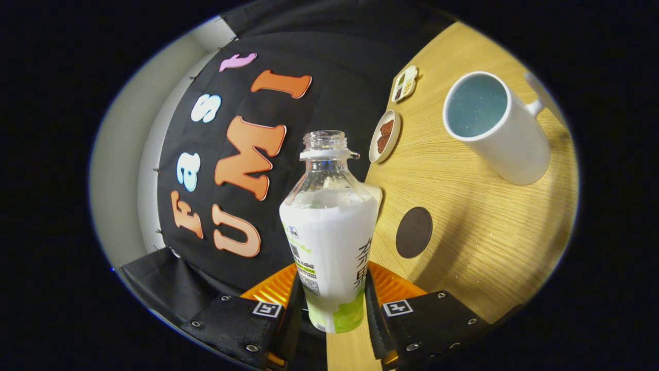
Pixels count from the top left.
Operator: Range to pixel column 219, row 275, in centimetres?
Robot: ~72.4 cm.
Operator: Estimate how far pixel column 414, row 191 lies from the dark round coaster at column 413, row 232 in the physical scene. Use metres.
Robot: ~0.083 m.
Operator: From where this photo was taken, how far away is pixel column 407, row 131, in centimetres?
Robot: ~35.8 cm.
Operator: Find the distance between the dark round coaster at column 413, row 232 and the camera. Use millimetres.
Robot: ~229 mm.
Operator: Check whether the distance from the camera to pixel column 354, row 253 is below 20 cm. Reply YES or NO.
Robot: YES.
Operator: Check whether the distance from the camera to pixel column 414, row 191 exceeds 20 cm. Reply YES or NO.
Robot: YES.
